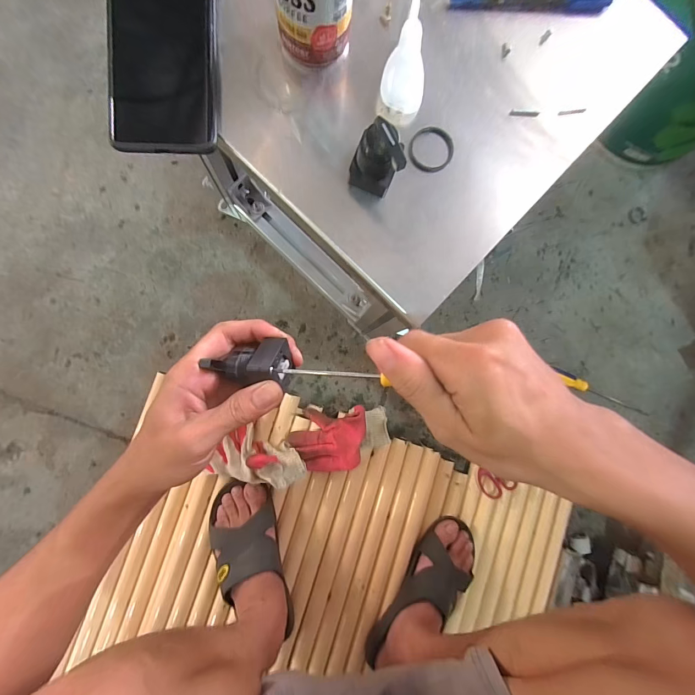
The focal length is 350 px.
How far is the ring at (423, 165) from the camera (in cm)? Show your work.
Edges: (430, 126), (430, 173)
True size ≈ 3.7 cm
Size in pixels = 173 − 126 = 47 px
Distance from the camera = focal length × true size ÷ size in pixels = 350 × 3.7 ÷ 47 = 27.6 cm
